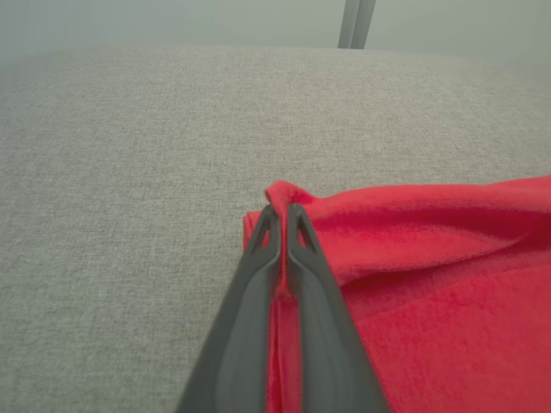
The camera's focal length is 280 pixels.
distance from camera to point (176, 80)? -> 26.4cm
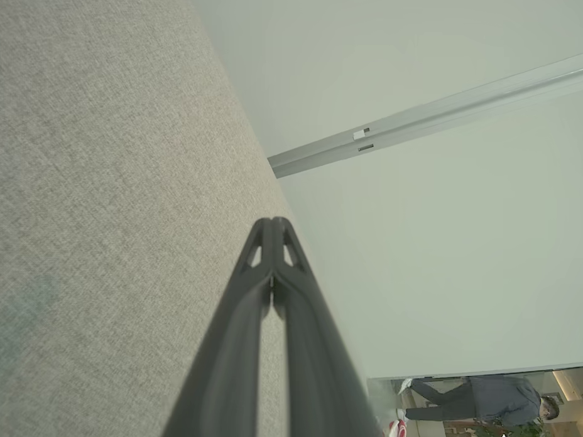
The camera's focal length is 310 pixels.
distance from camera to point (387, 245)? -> 88.0cm
